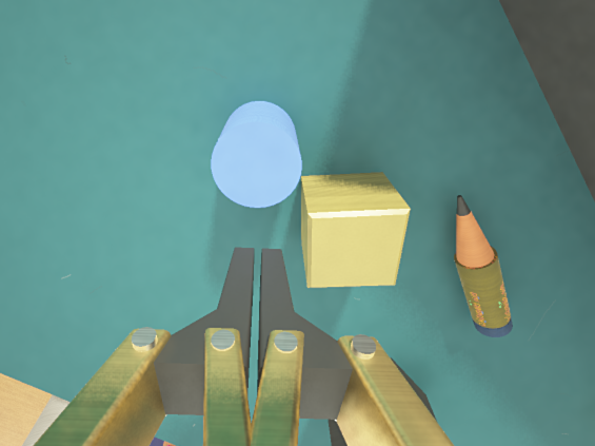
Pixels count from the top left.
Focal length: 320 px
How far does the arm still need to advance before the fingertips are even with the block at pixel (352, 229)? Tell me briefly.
0.018 metres forward.
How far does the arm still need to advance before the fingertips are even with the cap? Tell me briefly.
0.022 metres forward.
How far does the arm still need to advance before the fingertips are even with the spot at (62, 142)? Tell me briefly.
0.054 metres forward.
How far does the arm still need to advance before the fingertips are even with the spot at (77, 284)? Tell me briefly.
0.054 metres forward.
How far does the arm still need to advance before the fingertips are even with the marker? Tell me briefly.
0.034 metres forward.
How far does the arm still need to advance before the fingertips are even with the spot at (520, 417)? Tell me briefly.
0.048 metres forward.
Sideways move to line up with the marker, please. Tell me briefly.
Looks like 0.098 metres right.
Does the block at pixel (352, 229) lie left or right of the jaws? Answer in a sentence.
The answer is right.
